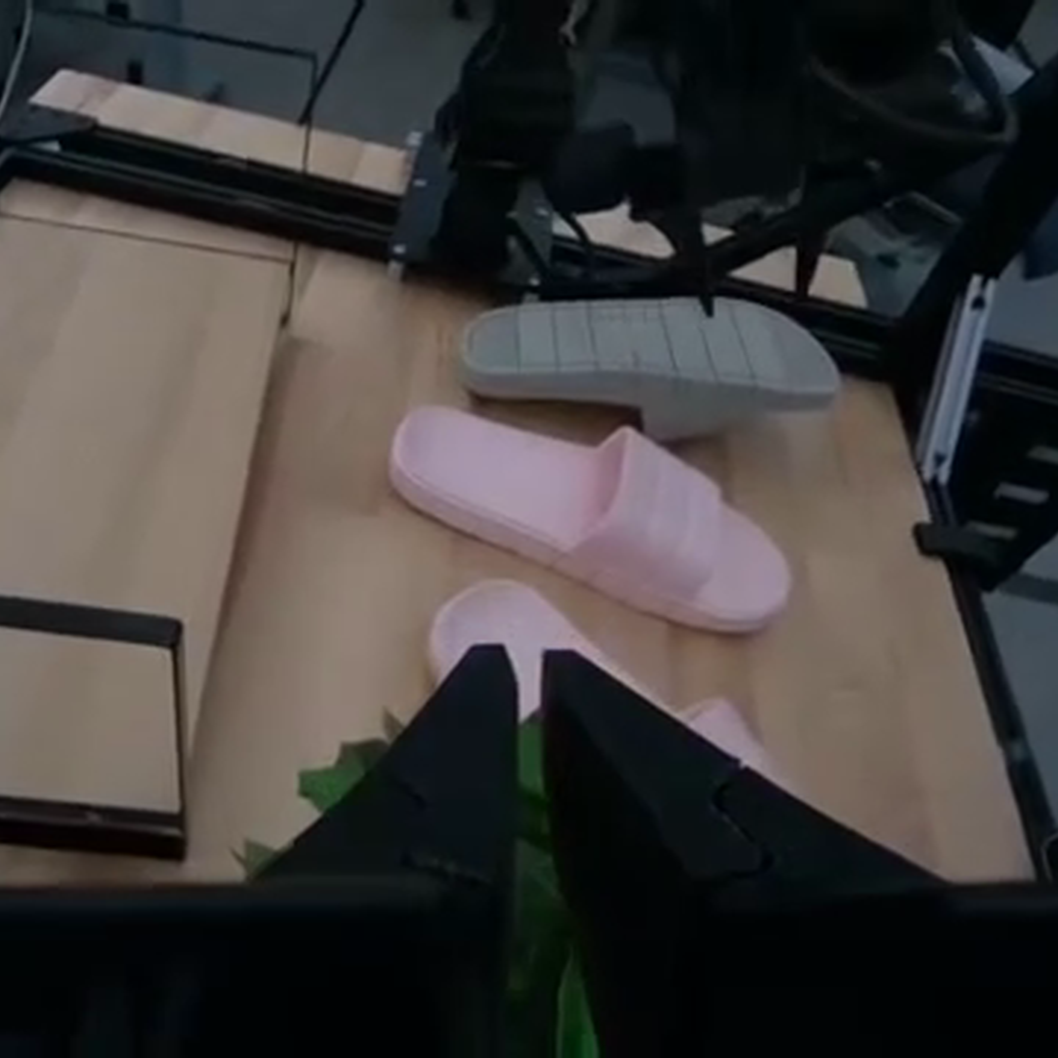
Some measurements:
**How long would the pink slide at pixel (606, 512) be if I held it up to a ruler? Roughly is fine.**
0.26 meters.

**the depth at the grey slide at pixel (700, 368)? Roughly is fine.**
0.63 meters.

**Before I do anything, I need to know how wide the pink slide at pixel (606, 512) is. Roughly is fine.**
0.09 meters.

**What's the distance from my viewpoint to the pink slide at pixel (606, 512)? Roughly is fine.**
0.56 meters.

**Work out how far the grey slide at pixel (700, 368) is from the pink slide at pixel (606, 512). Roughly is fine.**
0.14 meters.

